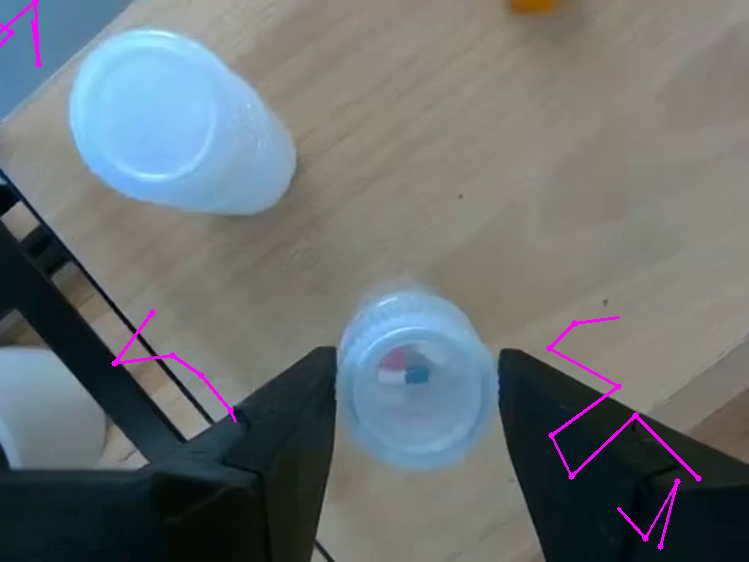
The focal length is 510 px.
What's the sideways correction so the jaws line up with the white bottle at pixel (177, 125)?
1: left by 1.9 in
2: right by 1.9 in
1
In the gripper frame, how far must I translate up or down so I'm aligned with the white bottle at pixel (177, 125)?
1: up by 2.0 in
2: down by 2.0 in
1
